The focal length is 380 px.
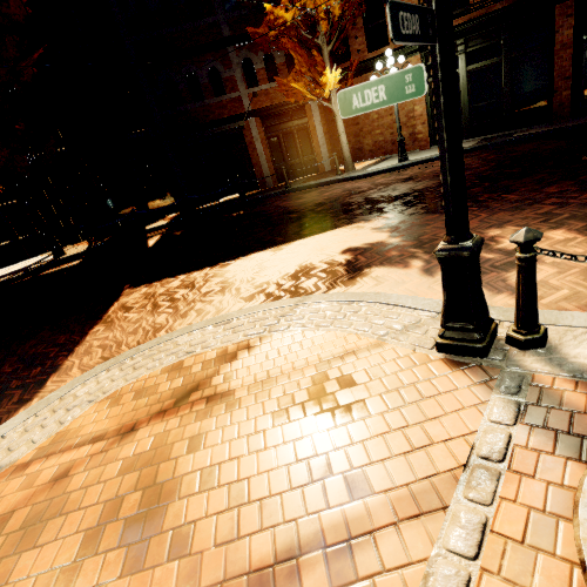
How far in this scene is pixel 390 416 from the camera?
2.45 m

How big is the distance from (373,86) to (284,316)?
2782 millimetres

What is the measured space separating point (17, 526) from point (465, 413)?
119 inches

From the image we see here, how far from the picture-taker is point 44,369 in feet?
17.4

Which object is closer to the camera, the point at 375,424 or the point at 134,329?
the point at 375,424

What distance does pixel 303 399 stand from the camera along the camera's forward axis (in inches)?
114

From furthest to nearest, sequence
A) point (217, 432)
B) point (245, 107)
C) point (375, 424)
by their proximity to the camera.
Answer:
1. point (245, 107)
2. point (217, 432)
3. point (375, 424)

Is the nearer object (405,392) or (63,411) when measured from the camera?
(405,392)

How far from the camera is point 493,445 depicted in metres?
1.99

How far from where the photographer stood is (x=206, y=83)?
57.5 ft

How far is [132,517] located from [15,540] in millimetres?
795

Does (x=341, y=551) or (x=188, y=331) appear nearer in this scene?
(x=341, y=551)

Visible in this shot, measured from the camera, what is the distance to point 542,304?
3359 mm

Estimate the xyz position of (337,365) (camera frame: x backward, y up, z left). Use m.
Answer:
(-3.27, -0.65, -0.40)

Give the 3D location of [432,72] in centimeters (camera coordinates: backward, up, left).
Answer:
(-225, 130, -83)

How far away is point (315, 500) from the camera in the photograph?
202 centimetres

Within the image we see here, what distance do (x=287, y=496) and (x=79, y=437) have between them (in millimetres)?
2300

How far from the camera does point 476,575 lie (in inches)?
57.0

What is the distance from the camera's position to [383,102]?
2435 millimetres

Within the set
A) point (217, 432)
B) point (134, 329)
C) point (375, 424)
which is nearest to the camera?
point (375, 424)

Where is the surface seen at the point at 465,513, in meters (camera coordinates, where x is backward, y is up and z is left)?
(-1.69, -1.06, -0.83)

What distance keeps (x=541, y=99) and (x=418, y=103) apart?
4.50 m

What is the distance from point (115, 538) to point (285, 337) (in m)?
2.38
